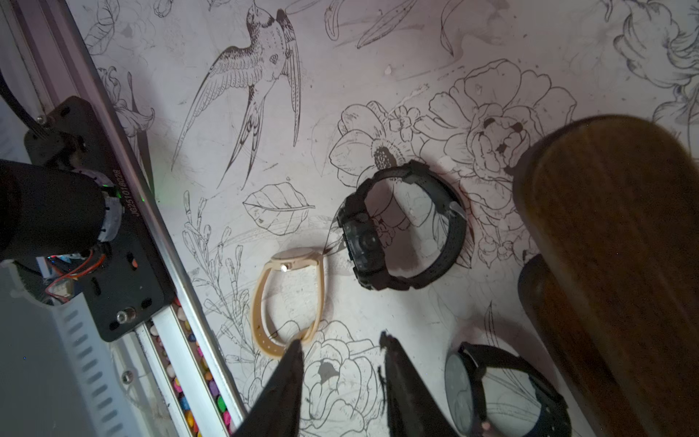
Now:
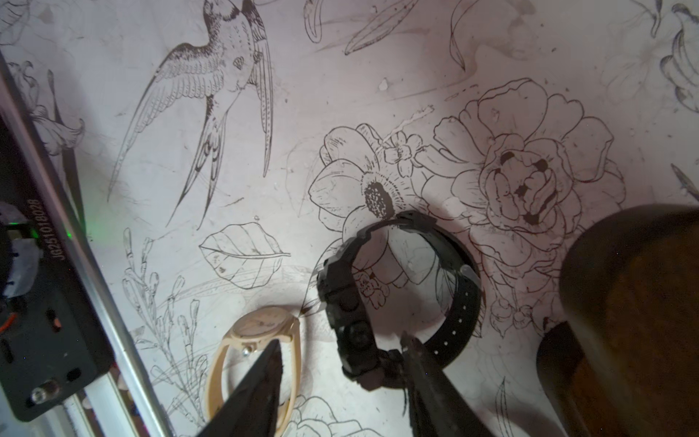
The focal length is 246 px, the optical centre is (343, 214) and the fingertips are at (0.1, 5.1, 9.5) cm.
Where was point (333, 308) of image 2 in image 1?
[350, 223]
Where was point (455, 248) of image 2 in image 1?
[446, 190]
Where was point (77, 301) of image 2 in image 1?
[149, 247]
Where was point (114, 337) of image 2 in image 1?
[175, 277]
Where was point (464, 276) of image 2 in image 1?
[453, 211]
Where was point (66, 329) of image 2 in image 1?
[141, 268]
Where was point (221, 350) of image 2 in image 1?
[261, 279]
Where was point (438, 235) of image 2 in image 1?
[431, 180]
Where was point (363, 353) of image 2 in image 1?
[372, 254]
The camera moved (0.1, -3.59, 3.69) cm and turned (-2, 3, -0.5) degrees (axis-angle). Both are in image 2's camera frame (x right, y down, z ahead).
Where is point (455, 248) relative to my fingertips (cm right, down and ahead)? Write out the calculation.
Match in image 1: (446, 190)
Lens distortion: small
Corrected for the turn = (446, 190) rotated by (2, -3, 0.5) degrees = (432, 183)
Shift in y = 183 - 248 = -65 px
Pixels from centre = 183 - 214 = -31 px
Depth = (focal length * move down - pixels from centre * move ahead) / shift = (246 * (-3.59) - (-31) * 3.69) / (-65) = (-883.14 - (-114.39)) / (-65) = -768.75 / (-65) = 11.8 cm
Right of the camera = (x - centre x) * depth / focal length = (455 - 343) * 11.8 / 246 = 5.4 cm
Down from the camera = (y - centre y) * depth / focal length = (248 - 214) * 11.8 / 246 = 1.6 cm
From the fingertips = (right, down, depth) - fingertips = (5.4, 1.6, 11.8) - (0.1, 5.1, 9.5) = (5.3, -3.5, 2.3) cm
Between the fingers? no
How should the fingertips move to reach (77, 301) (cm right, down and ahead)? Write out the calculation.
Match in image 1: (149, 247)
Lens distortion: small
Corrected for the turn = (149, 247) rotated by (2, -3, 0.5) degrees = (128, 238)
Shift in y = 238 - 301 = -63 px
Pixels from centre = 238 - 214 = 24 px
Depth = (focal length * move down - pixels from centre * move ahead) / shift = (246 * (-3.59) - 24 * 3.69) / (-63) = (-883.14 - 88.56) / (-63) = -971.7 / (-63) = 15.4 cm
Right of the camera ~ -16.7 cm
Down from the camera ~ 5.1 cm
From the fingertips = (right, down, depth) - fingertips = (-16.7, 5.1, 15.4) - (0.1, 5.1, 9.5) = (-16.8, 0.0, 5.9) cm
Between the fingers? no
